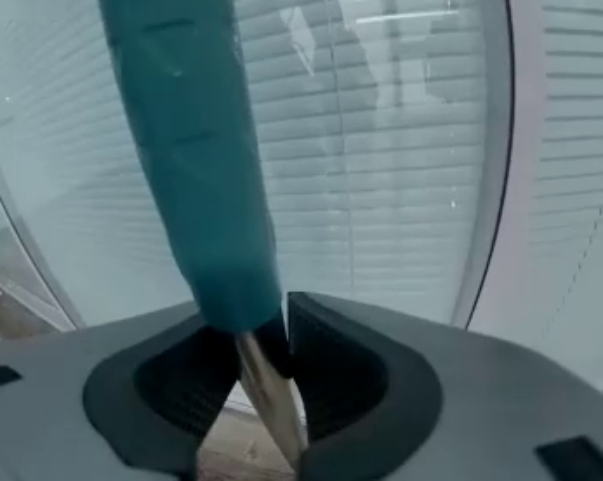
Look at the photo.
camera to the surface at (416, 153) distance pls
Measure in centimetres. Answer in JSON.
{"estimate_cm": 24.0}
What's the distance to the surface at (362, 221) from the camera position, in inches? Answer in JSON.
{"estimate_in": 11.6}
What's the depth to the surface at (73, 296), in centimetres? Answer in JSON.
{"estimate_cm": 61.1}
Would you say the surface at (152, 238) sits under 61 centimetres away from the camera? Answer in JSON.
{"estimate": true}
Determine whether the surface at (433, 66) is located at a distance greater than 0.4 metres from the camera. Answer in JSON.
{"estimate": false}
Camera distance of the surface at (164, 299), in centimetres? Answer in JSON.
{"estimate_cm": 47.9}
